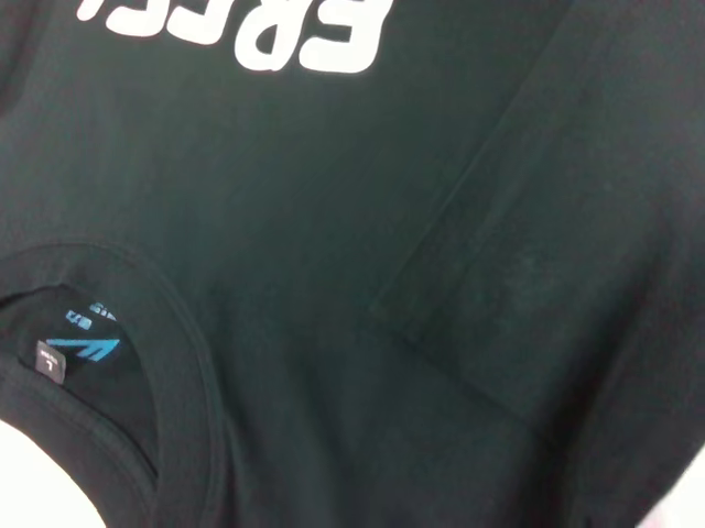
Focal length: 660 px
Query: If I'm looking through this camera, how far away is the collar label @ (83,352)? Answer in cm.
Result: 28.1 cm
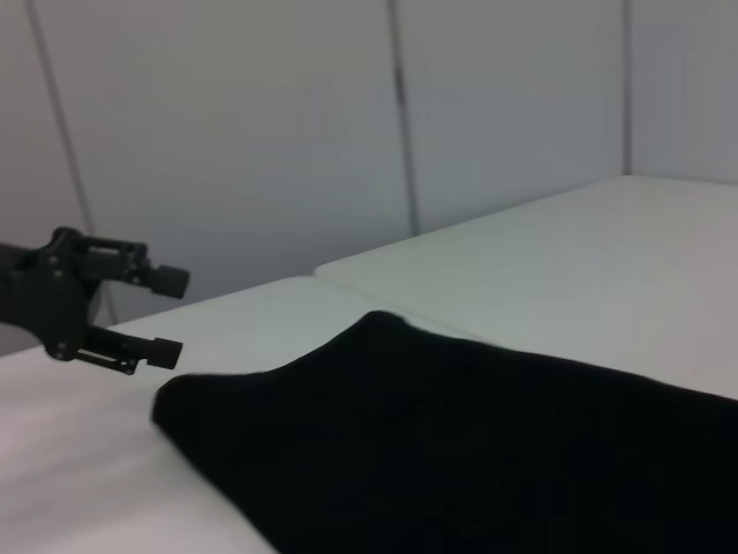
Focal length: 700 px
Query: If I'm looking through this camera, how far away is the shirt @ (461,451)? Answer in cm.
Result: 42.1 cm
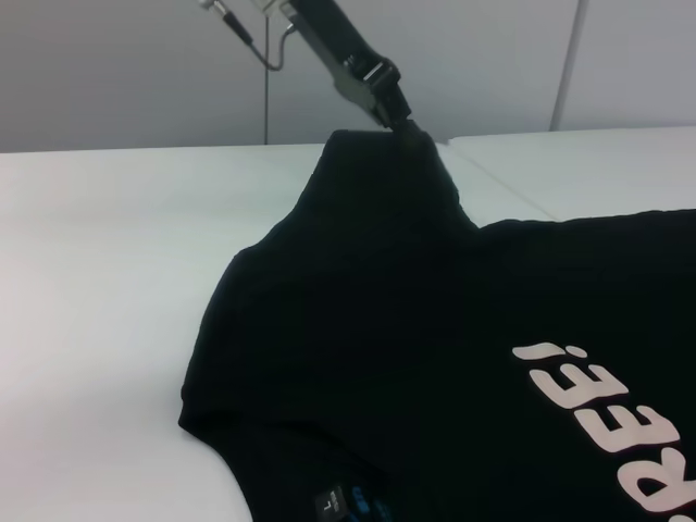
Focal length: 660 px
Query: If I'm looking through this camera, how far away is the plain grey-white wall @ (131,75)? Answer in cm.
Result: 80.5 cm
